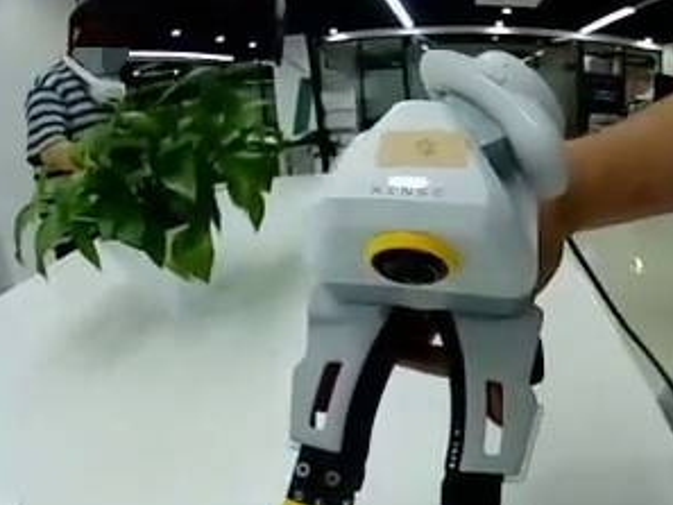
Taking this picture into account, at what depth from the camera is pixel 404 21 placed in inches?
219.67

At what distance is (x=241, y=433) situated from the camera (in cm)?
40.2

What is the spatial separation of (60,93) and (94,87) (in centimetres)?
11.4

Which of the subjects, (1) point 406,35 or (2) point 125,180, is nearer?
(2) point 125,180

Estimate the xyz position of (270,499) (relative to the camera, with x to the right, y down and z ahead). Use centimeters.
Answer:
(-5.2, 18.3, 32.3)

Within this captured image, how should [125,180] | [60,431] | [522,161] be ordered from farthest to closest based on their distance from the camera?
[125,180] > [60,431] > [522,161]

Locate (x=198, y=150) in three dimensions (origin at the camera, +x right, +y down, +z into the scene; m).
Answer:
(-0.172, -0.132, 0.576)

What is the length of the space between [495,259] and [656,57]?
699.3 cm

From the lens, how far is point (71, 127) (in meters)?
1.231

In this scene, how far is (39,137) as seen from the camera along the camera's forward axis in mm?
1155

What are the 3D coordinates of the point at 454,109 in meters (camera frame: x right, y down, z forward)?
(0.036, -0.046, 0.143)

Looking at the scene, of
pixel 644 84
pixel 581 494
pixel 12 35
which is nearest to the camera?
pixel 581 494

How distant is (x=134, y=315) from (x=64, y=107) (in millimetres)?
913

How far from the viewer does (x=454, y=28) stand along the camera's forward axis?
5.633 m

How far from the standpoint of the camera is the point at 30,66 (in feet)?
8.427

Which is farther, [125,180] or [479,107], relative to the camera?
[125,180]

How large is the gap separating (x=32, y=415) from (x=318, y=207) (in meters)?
0.508

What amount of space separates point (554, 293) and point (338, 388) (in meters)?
0.545

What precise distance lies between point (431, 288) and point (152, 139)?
0.552 metres

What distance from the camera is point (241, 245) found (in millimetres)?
995

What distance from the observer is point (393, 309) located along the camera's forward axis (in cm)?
18.3

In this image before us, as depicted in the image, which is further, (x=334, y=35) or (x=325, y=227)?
(x=334, y=35)

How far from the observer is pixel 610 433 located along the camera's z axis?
0.342m
